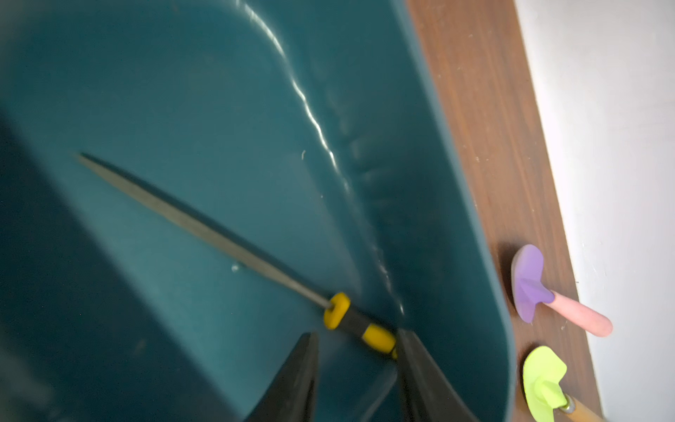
nearer the camera, point (143, 115) or point (286, 64):
Point (143, 115).
depth of point (412, 157):
11.0 centimetres.
camera range to point (461, 193):
10.1 centimetres.
deeper of point (315, 274) and point (313, 352):
Point (315, 274).
viewer distance to point (563, 182):
31.3 centimetres.
point (315, 274) → point (313, 352) length:
5.3 centimetres.
true distance point (461, 193) to point (563, 182):
32.3 centimetres.
